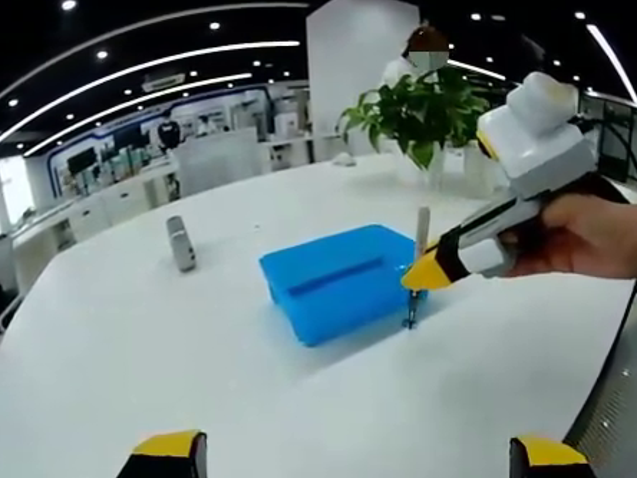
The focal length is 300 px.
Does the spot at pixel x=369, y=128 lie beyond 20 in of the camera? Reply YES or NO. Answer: YES
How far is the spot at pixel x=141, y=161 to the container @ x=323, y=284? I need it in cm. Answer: 493.2
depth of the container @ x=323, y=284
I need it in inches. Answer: 14.6
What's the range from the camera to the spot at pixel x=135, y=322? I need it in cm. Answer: 35.8
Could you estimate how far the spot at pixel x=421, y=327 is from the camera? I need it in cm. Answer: 28.3
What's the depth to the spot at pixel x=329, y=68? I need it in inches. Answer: 117.2
